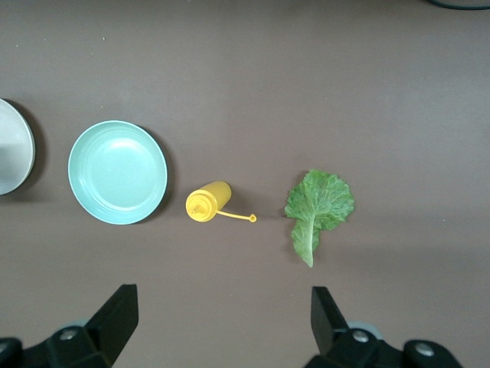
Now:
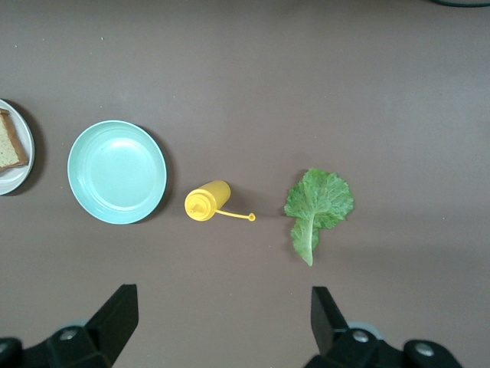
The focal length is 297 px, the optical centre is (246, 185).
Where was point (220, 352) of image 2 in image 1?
[220, 352]
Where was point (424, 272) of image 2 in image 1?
[424, 273]
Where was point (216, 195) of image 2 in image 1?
[217, 196]
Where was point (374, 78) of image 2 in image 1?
[375, 80]
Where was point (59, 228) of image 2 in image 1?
[59, 228]
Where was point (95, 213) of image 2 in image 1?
[95, 213]
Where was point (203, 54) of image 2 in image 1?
[204, 54]
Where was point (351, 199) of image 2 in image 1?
[352, 201]
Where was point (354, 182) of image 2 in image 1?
[355, 184]
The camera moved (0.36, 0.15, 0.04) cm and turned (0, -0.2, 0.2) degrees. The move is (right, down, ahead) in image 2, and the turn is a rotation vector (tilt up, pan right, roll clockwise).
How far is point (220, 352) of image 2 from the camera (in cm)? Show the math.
Same point in image 1: (220, 352)
Lens distortion: small
With the camera's turn undone = (220, 352) rotated by (0, 0.2, -0.2) degrees = (222, 352)
Shift in x = 222 − 220 = 2 px, too small to triangulate
Estimated depth ≈ 61.8 cm
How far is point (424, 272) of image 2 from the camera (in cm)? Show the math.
Same point in image 1: (424, 273)
Lens distortion: small
With the camera's turn undone = (424, 273) rotated by (0, 0.2, -0.2) degrees = (426, 273)
Shift in x = 426 − 424 = 2 px, too small to triangulate
Estimated depth ≈ 55.4 cm
